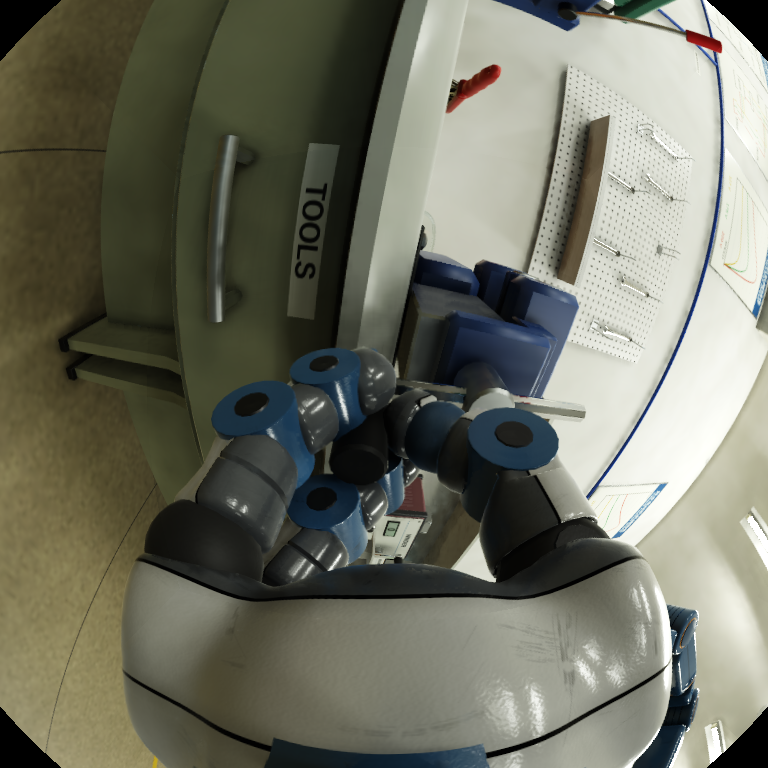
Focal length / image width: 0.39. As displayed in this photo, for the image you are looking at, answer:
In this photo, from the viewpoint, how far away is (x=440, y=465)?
8.3cm

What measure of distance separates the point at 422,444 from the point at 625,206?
108.1 cm

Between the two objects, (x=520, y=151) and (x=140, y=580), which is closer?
(x=140, y=580)

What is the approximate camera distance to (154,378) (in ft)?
1.771

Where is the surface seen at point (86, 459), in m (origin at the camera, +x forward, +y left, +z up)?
(0.562, 0.878, -0.223)

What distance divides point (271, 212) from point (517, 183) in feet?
2.617

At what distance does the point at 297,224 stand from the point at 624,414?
144.2 cm

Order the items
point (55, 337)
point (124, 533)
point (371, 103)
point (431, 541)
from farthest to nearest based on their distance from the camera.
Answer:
point (431, 541) > point (124, 533) > point (55, 337) > point (371, 103)

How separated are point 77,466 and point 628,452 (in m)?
2.222

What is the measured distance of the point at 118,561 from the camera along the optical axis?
0.646m

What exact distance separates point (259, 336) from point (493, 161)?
805 mm

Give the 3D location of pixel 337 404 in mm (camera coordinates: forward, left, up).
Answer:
(83, 13, -6)

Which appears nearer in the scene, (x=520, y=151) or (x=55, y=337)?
(x=55, y=337)

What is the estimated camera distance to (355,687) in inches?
0.74

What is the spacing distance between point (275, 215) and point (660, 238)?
1206 mm

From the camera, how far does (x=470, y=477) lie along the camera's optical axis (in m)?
0.078

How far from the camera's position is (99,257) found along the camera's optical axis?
51.4cm

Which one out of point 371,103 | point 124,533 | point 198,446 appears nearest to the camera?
point 371,103

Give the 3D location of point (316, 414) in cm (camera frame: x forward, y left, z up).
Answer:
(7.6, 1.7, -0.8)

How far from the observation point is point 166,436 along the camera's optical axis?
0.739 metres

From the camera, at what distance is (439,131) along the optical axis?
0.112 meters

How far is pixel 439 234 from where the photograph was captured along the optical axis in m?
0.735

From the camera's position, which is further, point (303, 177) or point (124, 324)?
point (124, 324)
